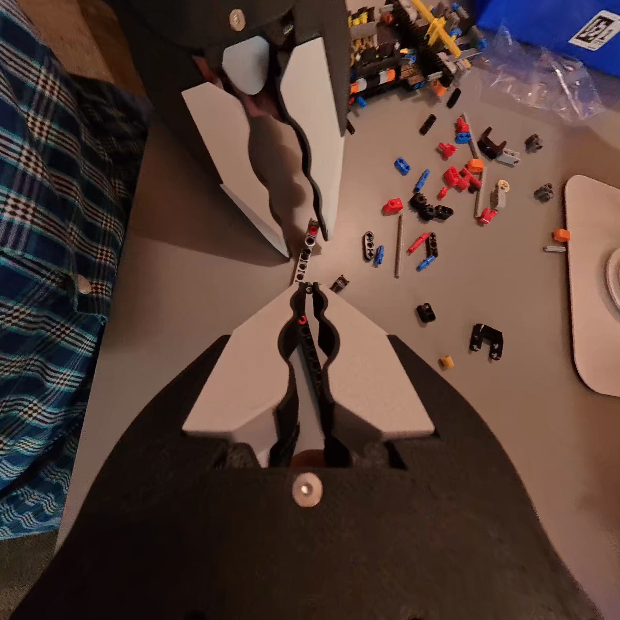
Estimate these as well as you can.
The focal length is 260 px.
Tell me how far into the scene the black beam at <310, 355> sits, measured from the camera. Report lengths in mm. Looks like 178 mm.
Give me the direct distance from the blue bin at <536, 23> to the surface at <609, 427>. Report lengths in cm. Best guess: 41.9 cm.
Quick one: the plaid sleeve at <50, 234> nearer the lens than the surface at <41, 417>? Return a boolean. true
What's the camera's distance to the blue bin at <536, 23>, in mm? Somewhere near 282 mm.
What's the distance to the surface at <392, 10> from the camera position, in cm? Looks like 24.4 cm.
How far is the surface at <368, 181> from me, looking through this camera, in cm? 22.1 cm, roughly.
